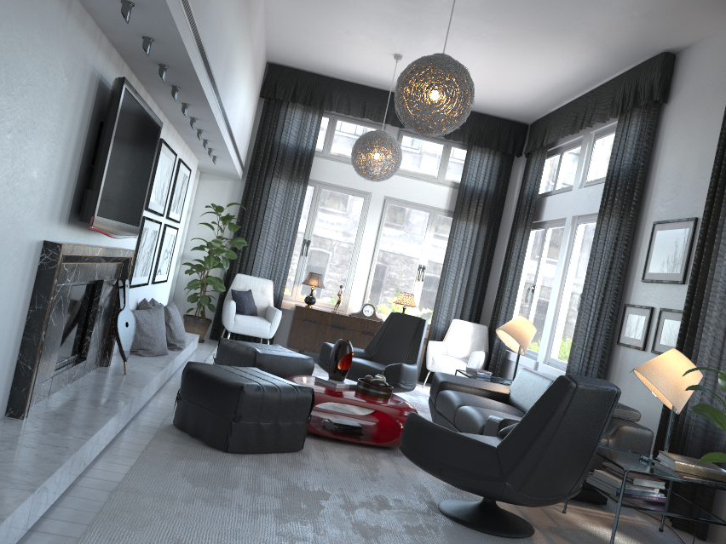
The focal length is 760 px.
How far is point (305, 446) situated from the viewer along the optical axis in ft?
14.7

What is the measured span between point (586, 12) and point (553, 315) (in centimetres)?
301

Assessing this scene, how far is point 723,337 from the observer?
14.5 ft

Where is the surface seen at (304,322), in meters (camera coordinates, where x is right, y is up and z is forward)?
(-0.65, -0.56, 8.46)

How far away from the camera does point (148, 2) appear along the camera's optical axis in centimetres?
281

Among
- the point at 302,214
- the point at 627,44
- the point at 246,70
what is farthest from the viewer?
the point at 302,214

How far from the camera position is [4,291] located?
113 inches

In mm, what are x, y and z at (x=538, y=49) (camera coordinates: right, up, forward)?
(1516, 1926, 6532)

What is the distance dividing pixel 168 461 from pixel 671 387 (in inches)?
101

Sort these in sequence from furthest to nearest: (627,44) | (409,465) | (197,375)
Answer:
(627,44), (409,465), (197,375)

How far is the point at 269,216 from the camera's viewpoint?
8784mm

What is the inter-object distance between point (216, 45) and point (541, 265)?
4870mm

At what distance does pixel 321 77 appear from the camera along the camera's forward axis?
877cm

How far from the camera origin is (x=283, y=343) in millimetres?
8919

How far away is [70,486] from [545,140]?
650cm

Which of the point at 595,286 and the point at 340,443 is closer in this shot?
the point at 340,443

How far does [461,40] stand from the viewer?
22.0 ft

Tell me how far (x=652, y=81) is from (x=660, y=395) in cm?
294

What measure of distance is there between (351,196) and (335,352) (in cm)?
419

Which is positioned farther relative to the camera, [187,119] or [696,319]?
[187,119]

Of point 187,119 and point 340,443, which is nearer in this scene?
point 340,443

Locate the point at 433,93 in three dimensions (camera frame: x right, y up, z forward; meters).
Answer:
(0.42, 1.08, 4.53)

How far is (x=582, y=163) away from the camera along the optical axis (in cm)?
747
